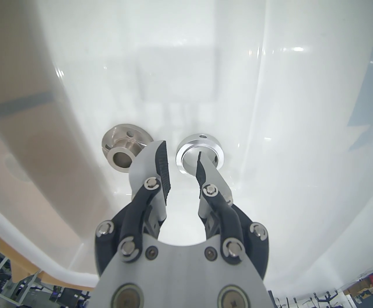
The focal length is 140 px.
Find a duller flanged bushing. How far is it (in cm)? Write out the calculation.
Pixel: (123, 147)
Edge pixels: (109, 162), (137, 126)
Size in pixels = √((137 − 109)² + (162 − 126)²) = 46 px
Actual size ≈ 4.5 cm
Depth = focal length × actual size ÷ size in pixels = 140 × 4.5 ÷ 46 = 13.7 cm
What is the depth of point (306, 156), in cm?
15.1
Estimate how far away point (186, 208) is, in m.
0.199
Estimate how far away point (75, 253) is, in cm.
12.3
